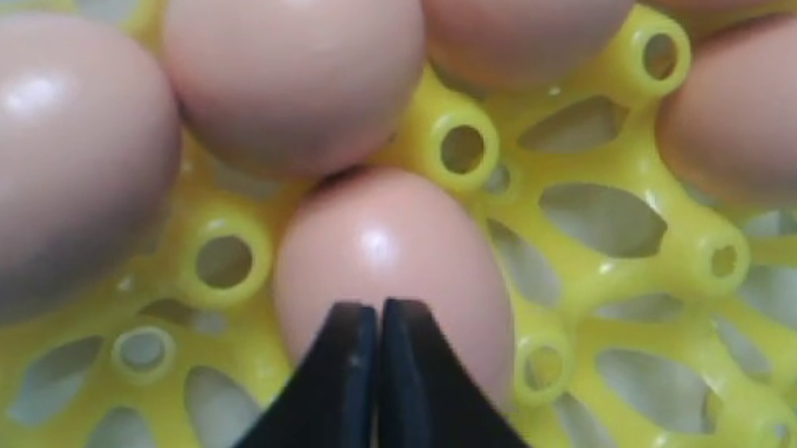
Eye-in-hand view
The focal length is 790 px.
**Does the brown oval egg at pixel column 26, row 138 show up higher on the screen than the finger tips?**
Yes.

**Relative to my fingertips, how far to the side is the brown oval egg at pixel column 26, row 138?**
Left by 45 millimetres.

